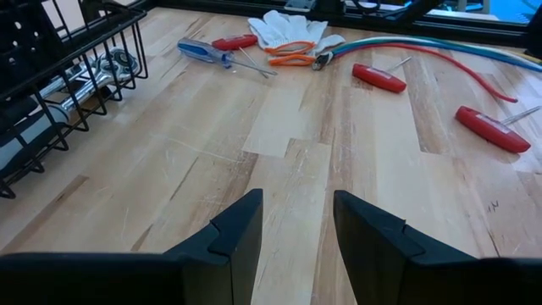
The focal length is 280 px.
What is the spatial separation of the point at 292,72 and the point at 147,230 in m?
0.293

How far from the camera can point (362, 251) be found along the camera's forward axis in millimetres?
79

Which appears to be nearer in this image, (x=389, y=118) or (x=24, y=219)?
(x=24, y=219)

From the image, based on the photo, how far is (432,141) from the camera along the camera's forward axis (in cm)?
30.1

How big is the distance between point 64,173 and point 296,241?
0.729 ft

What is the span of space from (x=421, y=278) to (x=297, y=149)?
0.769 ft

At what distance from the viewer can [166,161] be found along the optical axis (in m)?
0.269

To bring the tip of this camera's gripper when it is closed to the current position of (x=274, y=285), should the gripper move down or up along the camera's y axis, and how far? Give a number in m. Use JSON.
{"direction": "down", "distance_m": 0.070}

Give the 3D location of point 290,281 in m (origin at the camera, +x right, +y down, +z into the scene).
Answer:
(0.012, 0.087, 0.189)

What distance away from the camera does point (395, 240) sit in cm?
6.5

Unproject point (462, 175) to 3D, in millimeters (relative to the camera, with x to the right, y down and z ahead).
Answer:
(185, 20, 265)

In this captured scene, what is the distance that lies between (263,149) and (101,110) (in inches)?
8.06

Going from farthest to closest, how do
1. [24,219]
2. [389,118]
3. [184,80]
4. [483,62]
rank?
[483,62] > [184,80] > [389,118] > [24,219]

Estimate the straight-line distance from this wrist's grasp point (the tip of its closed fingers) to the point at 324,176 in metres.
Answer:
0.154

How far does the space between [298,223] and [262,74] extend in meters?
0.248

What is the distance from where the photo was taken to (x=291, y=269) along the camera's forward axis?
0.639ft

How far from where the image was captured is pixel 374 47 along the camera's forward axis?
1.577 feet

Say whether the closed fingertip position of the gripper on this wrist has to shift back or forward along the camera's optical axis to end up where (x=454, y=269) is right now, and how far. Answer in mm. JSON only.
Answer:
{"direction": "back", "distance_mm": 65}

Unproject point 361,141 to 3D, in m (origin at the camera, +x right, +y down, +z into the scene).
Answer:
(0.094, -0.015, 0.296)

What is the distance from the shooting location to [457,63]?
0.440m

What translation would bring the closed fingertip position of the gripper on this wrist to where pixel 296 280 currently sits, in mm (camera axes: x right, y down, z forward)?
(6, 68, 80)

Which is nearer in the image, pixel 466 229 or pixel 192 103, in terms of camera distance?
pixel 466 229

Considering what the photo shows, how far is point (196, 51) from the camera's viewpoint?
42.3cm

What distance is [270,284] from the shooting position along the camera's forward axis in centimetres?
18.7

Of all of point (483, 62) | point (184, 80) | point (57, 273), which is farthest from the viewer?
point (483, 62)

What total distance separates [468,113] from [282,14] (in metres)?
0.388

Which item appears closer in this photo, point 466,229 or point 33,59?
point 466,229
